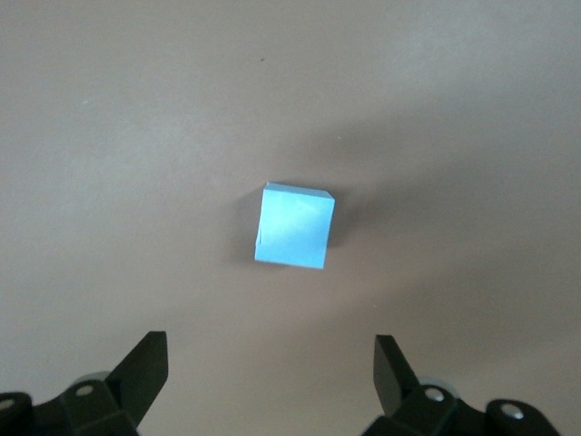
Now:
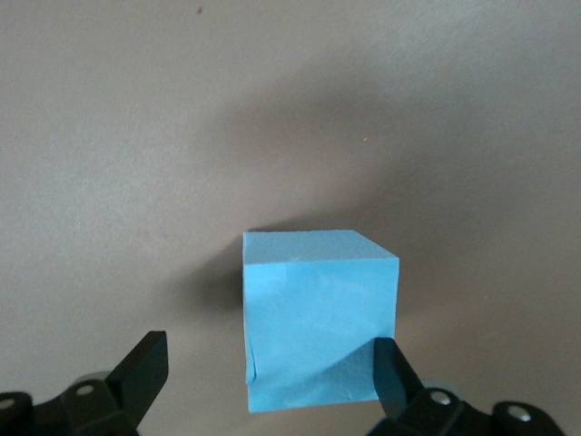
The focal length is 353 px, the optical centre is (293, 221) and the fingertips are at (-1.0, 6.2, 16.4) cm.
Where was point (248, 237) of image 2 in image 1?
[269, 183]
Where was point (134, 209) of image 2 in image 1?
[211, 157]
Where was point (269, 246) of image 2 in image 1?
[278, 187]
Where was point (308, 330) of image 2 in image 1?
[288, 225]
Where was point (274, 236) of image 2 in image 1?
[282, 185]
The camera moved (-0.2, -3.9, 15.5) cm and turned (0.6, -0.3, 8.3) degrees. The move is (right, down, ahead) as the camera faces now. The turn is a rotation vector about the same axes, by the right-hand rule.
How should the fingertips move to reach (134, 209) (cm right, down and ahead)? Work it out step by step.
Match in image 1: (211, 157)
Lens distortion: small
Without the rotation = (211, 157) rotated by (-0.6, 0.3, -8.3) degrees = (205, 173)
Shift in x = 205 - 134 = 71 px
Pixels from centre = 205 - 293 = -88 px
Depth = (focal length * move right - pixels from centre * move ahead) / shift = (353 * (-0.2) - (-88) * 15.5) / 71 = (-70.6 - (-1364)) / 71 = 1293.4 / 71 = 18.2 cm
Right of the camera = (x - centre x) * depth / focal length = (134 - 293) * 18.2 / 353 = -8.2 cm
Down from the camera = (y - centre y) * depth / focal length = (209 - 221) * 18.2 / 353 = -0.6 cm
Offset = (right, down, depth) - fingertips = (-8.2, -0.6, 18.2) - (-1.0, 6.2, 16.4) = (-7.2, -6.8, 1.8) cm
Would closing now pinch that exact spot? no
